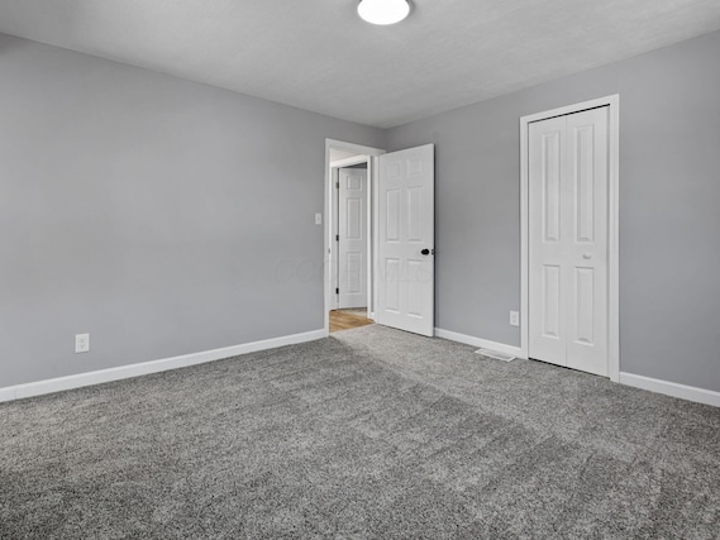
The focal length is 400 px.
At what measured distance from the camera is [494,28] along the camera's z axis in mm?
2437

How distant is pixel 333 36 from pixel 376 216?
7.86 feet

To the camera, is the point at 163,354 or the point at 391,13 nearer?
the point at 391,13

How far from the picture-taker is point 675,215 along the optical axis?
2.66 m

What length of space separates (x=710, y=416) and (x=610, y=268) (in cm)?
106

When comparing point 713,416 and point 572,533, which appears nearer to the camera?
point 572,533

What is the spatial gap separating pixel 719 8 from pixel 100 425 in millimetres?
4117

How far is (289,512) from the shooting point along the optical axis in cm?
151

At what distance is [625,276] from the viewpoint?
2883mm

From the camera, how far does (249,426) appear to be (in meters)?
2.21

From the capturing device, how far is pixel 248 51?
2.71 metres

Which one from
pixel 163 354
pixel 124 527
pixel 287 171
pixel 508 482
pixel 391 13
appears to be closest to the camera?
pixel 124 527

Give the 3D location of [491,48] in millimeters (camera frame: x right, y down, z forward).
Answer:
(875, -1475, 2688)

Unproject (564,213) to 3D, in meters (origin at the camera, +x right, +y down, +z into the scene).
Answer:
(1.62, -0.45, 3.19)

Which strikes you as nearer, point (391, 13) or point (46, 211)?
point (391, 13)

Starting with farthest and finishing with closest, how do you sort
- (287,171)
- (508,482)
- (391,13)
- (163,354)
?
1. (287,171)
2. (163,354)
3. (391,13)
4. (508,482)

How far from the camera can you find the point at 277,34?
2.50 metres

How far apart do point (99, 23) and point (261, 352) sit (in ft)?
8.66

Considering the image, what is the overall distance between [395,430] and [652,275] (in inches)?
81.4

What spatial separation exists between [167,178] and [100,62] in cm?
87

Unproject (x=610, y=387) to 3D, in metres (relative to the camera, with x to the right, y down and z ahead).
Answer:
(1.75, 0.82, 2.83)

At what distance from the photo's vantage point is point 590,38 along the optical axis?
2.56m

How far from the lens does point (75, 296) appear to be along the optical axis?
107 inches
